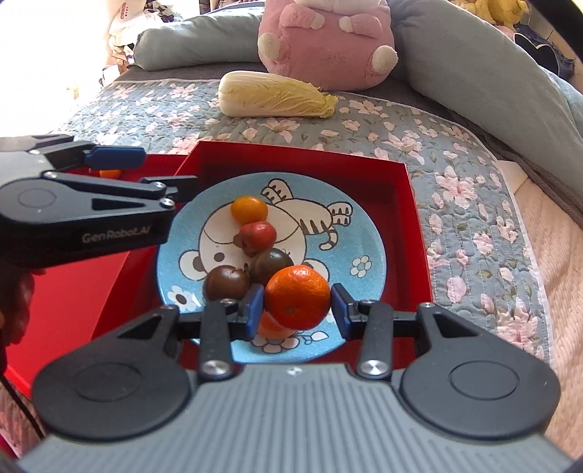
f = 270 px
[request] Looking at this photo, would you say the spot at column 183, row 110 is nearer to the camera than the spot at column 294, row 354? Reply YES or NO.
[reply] NO.
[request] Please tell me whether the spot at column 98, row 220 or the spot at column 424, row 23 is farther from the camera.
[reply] spot at column 424, row 23
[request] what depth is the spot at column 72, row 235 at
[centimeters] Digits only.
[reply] 7.5
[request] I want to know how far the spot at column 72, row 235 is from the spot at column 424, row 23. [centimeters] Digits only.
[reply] 71.5
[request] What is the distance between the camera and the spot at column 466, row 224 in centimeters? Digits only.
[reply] 29.5
